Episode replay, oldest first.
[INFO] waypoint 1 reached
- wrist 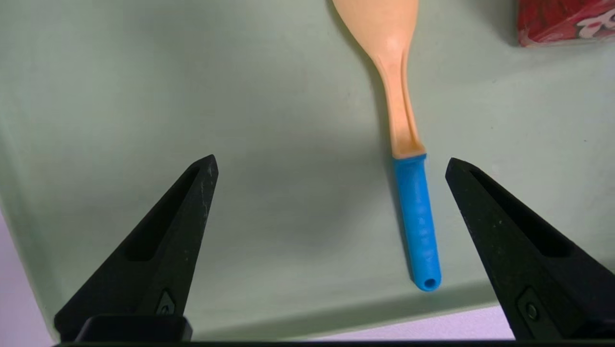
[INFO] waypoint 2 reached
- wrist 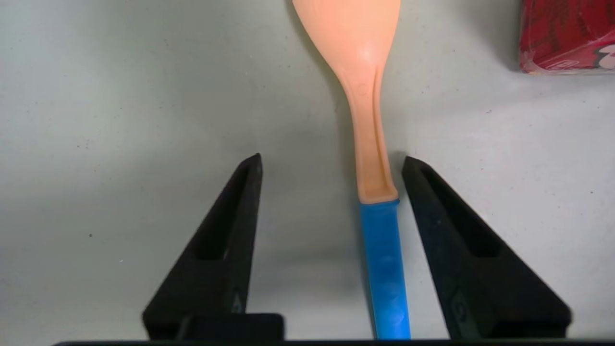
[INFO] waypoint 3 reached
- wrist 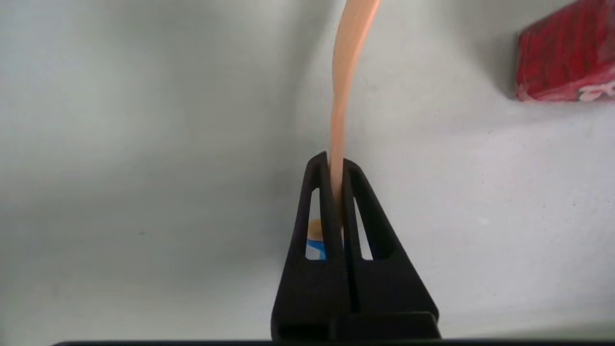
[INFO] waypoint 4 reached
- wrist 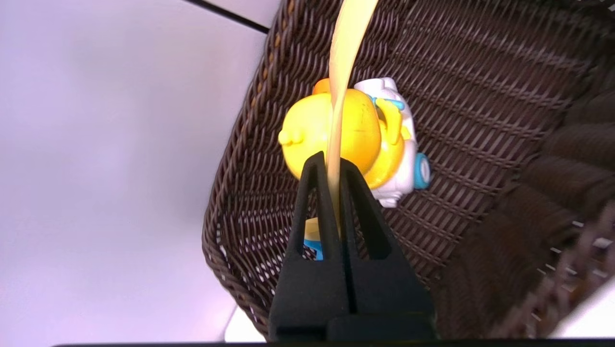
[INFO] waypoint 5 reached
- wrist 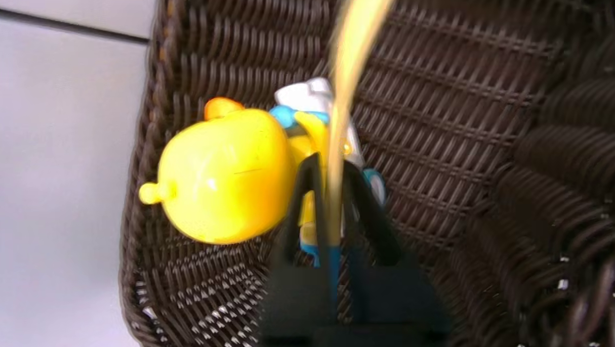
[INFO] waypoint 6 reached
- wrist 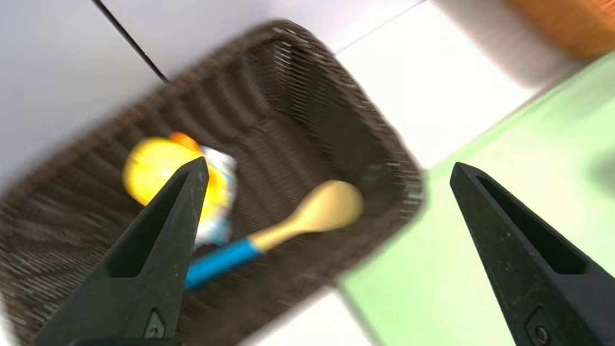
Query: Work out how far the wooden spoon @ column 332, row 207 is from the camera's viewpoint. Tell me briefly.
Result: 13.1 in, roughly.
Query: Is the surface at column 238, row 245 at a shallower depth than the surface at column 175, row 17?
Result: no
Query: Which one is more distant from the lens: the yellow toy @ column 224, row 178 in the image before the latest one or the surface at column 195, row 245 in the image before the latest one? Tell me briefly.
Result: I think the surface at column 195, row 245 in the image before the latest one.
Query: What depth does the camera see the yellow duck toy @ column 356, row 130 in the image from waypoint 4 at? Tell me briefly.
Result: Close to 5.8 in.
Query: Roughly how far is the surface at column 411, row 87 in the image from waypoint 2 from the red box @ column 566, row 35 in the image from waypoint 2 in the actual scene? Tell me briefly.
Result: About 1.9 in.
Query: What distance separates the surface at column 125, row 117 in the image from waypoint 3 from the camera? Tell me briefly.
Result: 5.8 in from the camera.
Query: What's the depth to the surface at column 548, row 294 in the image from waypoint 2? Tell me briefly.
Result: About 2.9 in.
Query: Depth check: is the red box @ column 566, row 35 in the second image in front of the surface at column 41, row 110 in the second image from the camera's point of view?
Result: yes
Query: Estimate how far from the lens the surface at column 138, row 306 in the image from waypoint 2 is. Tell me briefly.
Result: That's 5.5 in.
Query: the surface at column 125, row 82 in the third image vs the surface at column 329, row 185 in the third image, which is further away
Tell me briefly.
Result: That would be the surface at column 125, row 82 in the third image.
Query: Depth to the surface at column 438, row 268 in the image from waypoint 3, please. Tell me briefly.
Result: 6.1 in or so.
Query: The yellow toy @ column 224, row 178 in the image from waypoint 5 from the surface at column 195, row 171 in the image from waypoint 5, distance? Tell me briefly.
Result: They're about 0.4 in apart.
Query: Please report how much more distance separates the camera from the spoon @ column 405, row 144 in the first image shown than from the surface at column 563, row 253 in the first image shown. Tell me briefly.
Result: 2.9 in behind.
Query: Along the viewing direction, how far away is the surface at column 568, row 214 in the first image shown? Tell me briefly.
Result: About 6.3 in.
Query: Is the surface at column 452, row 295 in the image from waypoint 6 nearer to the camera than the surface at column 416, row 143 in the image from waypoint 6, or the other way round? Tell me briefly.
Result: The nearer one is the surface at column 452, row 295 in the image from waypoint 6.
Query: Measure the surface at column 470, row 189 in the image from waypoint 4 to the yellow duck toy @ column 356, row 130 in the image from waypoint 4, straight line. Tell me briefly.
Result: It comes to 4.8 in.
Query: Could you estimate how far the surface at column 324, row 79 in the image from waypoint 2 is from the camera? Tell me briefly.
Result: Roughly 4.8 in.
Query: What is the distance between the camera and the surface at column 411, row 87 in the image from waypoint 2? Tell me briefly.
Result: 4.8 in.
